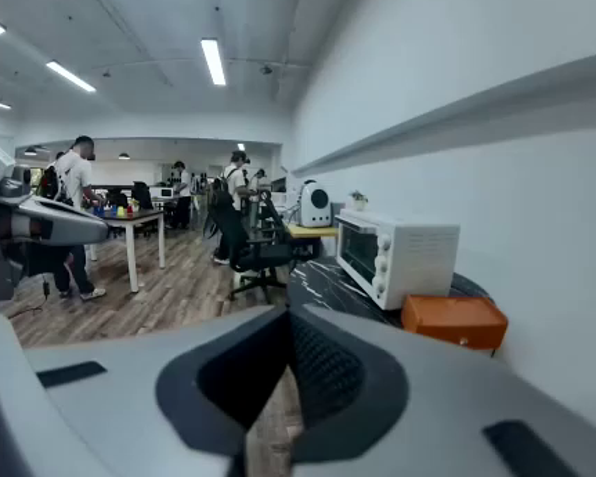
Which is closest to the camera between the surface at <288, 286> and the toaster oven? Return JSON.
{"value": "toaster oven"}
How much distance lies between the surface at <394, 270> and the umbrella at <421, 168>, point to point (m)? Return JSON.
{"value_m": null}
